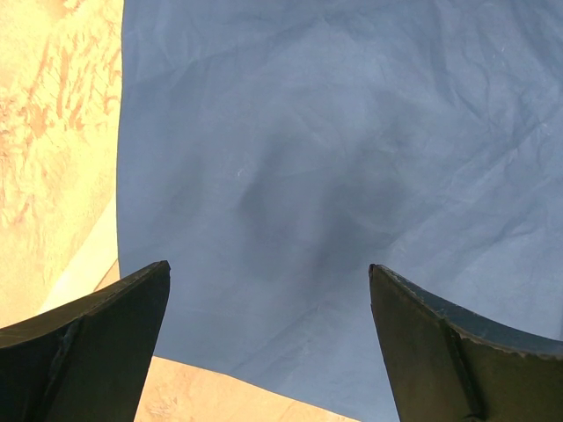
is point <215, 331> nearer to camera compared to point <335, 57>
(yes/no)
No
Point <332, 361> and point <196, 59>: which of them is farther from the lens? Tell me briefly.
Point <332, 361> is more distant.
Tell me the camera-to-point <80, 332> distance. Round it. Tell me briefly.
Close to 8 centimetres.
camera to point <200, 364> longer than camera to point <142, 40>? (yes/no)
Yes
